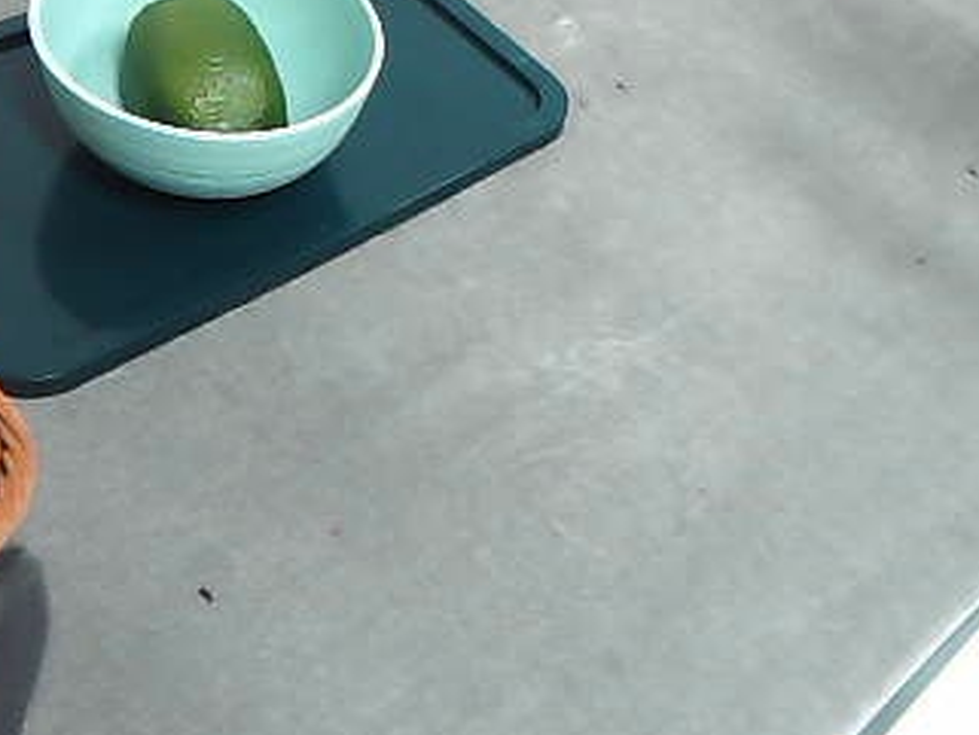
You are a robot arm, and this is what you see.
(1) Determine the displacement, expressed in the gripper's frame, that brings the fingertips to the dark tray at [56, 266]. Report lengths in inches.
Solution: left 6.9, then down 4.0, then forward 13.3
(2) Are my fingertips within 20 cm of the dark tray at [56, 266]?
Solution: no
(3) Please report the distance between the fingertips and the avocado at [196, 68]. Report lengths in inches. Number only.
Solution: 16.1
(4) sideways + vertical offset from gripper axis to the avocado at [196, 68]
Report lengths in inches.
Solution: left 5.2, then down 1.7
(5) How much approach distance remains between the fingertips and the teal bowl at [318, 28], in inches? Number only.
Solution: 16.8
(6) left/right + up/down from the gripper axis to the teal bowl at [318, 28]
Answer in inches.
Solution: left 3.8, then down 1.5
